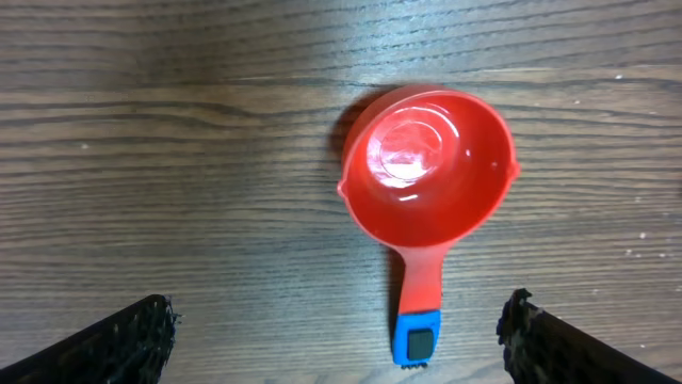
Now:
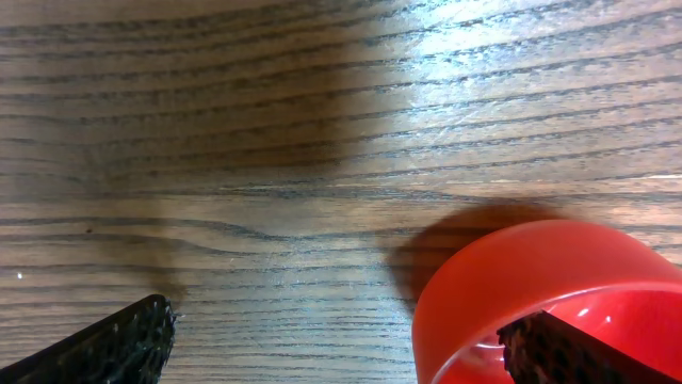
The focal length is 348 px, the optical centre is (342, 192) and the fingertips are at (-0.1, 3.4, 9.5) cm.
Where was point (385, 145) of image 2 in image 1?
[320, 50]
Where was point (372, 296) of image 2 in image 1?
[318, 159]
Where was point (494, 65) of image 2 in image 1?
out of view
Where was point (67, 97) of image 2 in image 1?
[128, 18]
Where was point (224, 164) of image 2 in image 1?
[222, 63]
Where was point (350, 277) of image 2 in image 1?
[303, 144]
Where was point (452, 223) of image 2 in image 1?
[365, 103]
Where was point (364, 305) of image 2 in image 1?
[314, 166]
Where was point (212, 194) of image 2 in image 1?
[214, 84]
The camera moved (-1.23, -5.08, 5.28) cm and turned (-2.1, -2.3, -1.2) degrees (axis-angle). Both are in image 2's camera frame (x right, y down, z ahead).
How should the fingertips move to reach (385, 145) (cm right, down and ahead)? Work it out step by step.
Same point in image 1: (320, 50)
Lens distortion: small
Without the rotation = (320, 50) rotated by (2.1, 2.3, 1.2) degrees = (337, 35)
Parallax in y = 35 - 145 = -110 px
Pixels from centre = 35 - 192 = -157 px
Depth = (focal length · move down - pixels from centre · move ahead) / parallax = (348 · (-5.08) - (-157) · 5.28) / (-110) = (-1767.84 - (-828.96)) / (-110) = -938.88 / (-110) = 8.5 cm
Right of the camera = (x - centre x) · depth / focal length = (385 - 342) · 8.5 / 348 = 1.1 cm
Down from the camera = (y - centre y) · depth / focal length = (145 - 192) · 8.5 / 348 = -1.1 cm
From the fingertips = (right, down, depth) - fingertips = (1.1, -1.1, 8.5) - (-0.1, 3.4, 9.5) = (1.2, -4.5, -1.0) cm
Between the fingers? no
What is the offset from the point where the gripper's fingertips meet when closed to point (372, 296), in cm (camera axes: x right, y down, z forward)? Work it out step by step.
Same point in image 1: (318, 159)
Lens distortion: small
Without the rotation = (318, 159) rotated by (2.1, 2.3, 1.2) degrees = (333, 146)
Parallax in y = 146 - 296 = -150 px
Pixels from centre = 146 - 192 = -46 px
Depth = (focal length · move down - pixels from centre · move ahead) / parallax = (348 · (-5.08) - (-46) · 5.28) / (-150) = (-1767.84 - (-242.88)) / (-150) = -1524.96 / (-150) = 10.2 cm
Right of the camera = (x - centre x) · depth / focal length = (372 - 342) · 10.2 / 348 = 0.9 cm
Down from the camera = (y - centre y) · depth / focal length = (296 - 192) · 10.2 / 348 = 3.0 cm
From the fingertips = (right, down, depth) - fingertips = (0.9, 3.0, 10.2) - (-0.1, 3.4, 9.5) = (1.0, -0.4, 0.7) cm
Between the fingers? maybe
